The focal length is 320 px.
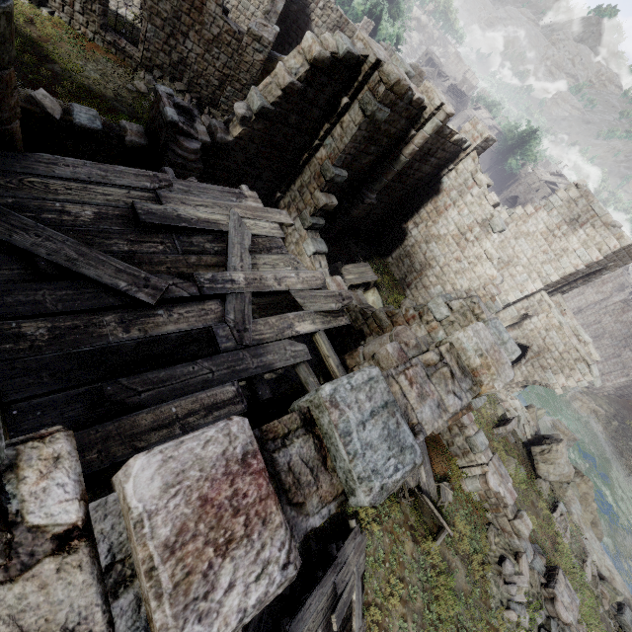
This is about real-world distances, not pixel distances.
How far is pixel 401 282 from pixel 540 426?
65.9 ft

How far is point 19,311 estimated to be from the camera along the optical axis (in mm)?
2943

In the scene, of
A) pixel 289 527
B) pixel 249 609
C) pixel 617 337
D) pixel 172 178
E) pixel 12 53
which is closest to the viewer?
pixel 249 609

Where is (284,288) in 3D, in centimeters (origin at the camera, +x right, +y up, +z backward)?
(-51, 44, -514)

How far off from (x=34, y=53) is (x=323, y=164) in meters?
13.1

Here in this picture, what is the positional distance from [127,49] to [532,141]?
3180 inches

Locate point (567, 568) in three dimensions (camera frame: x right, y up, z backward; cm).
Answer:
(1133, -1137, -1424)

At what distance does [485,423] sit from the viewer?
17062 mm

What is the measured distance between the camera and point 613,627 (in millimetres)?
14352

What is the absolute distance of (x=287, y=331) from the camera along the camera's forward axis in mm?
4715

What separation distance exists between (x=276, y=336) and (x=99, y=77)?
702 inches

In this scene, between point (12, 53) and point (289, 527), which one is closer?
point (289, 527)

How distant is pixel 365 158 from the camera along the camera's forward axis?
14055 mm

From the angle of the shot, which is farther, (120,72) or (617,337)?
(617,337)

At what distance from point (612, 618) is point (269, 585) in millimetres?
23223

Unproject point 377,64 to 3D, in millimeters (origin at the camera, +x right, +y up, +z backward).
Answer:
(1913, 7792, -9797)

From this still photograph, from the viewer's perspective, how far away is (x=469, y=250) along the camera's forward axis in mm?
17219

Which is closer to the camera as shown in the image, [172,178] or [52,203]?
[52,203]

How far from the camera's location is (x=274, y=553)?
4.70 ft

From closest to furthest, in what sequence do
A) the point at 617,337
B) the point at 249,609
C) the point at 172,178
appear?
the point at 249,609 < the point at 172,178 < the point at 617,337

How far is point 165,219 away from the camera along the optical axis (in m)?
4.41

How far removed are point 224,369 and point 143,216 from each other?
7.68ft

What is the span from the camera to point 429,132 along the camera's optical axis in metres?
13.4
